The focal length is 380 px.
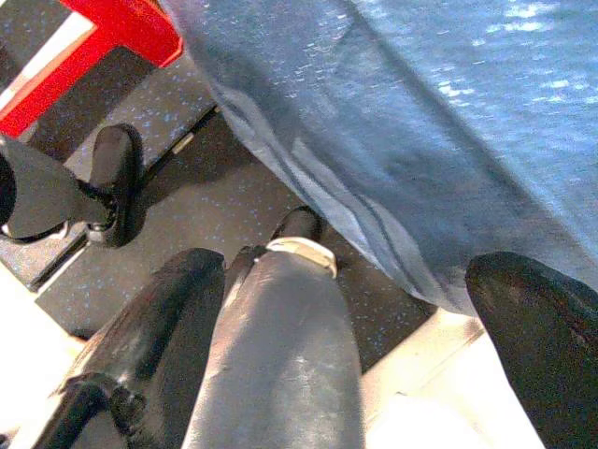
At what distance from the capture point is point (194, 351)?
7.6 centimetres

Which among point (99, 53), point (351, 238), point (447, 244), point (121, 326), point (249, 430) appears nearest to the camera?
point (121, 326)

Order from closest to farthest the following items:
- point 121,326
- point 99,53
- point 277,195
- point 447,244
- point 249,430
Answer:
point 121,326, point 249,430, point 447,244, point 99,53, point 277,195

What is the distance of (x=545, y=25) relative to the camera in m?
0.077

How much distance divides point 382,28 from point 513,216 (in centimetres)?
6.7

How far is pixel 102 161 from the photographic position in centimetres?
56.9

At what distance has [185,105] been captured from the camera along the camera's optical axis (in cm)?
57.6

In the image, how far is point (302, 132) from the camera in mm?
197

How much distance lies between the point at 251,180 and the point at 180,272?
51.4 cm

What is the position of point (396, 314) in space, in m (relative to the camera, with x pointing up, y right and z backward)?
(-0.149, 0.153, -0.597)

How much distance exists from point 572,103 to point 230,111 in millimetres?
244

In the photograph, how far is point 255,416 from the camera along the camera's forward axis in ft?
0.331

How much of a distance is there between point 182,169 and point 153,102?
4.31 inches

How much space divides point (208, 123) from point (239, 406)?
1.748 feet

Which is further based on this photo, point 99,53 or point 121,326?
point 99,53

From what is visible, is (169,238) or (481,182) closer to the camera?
(481,182)

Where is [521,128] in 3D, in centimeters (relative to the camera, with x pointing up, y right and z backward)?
(2.2, 5.4, -9.1)

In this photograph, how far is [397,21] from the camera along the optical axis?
0.092m

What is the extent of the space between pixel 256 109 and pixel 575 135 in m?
0.182

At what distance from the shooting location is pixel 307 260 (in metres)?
0.243

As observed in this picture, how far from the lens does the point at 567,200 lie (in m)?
0.097

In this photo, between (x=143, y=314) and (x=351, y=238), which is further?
(x=351, y=238)

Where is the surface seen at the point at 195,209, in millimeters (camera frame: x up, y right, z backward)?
(18, -163, -595)
